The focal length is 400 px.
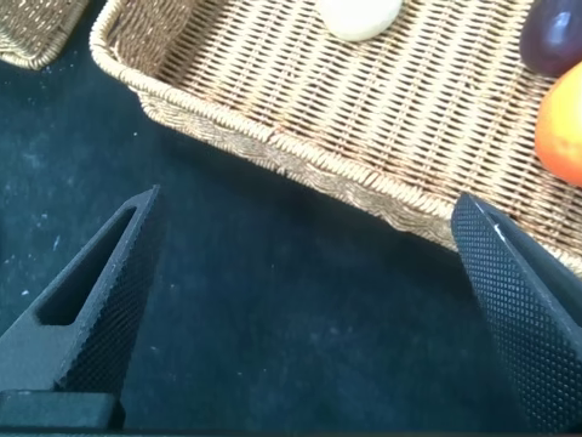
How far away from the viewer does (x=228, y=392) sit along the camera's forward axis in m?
0.246

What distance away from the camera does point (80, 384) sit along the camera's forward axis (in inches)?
2.73

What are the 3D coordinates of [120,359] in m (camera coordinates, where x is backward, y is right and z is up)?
(-0.088, -0.039, -0.032)

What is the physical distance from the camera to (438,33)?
0.275 metres

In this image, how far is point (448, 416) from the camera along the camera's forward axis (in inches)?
8.94

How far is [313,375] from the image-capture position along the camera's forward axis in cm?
24.1

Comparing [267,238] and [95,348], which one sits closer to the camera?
[95,348]

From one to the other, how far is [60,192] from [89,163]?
0.101 ft

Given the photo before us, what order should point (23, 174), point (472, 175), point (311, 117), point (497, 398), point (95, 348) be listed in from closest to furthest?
point (95, 348)
point (497, 398)
point (472, 175)
point (311, 117)
point (23, 174)

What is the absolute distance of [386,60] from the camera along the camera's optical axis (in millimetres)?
276

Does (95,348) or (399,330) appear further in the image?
(399,330)

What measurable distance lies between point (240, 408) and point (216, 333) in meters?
0.048

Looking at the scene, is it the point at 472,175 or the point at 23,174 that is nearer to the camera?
the point at 472,175

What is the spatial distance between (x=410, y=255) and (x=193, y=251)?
14.3cm

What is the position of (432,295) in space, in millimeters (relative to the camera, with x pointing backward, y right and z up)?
(-243, 86, -47)

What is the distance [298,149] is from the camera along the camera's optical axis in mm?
203

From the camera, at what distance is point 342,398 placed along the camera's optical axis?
236 mm

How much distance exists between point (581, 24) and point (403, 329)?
0.645 ft

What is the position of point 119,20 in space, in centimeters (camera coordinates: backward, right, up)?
(-24.0, -10.6, 12.3)

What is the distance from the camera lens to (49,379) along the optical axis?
0.064 metres

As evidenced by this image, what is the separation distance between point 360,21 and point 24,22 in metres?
0.243

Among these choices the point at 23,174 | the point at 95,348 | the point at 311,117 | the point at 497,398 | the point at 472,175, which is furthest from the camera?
the point at 23,174

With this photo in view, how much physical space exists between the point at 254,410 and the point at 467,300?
0.147 meters
